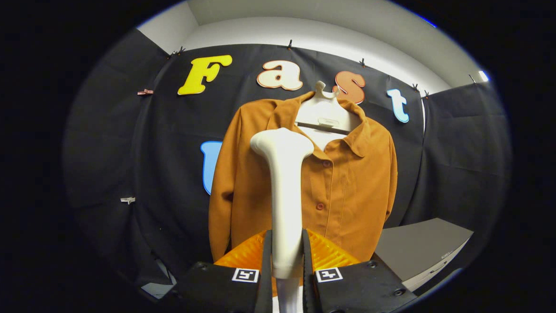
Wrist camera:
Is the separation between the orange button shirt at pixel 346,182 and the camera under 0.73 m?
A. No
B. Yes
B
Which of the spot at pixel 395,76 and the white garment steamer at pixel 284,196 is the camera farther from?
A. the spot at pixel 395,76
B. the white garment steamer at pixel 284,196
A
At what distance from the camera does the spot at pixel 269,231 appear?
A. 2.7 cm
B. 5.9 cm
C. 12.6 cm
C
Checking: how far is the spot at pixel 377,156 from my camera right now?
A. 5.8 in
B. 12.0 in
B
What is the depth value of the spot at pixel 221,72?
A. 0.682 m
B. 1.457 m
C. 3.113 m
A
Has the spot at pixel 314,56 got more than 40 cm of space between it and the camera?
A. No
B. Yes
B
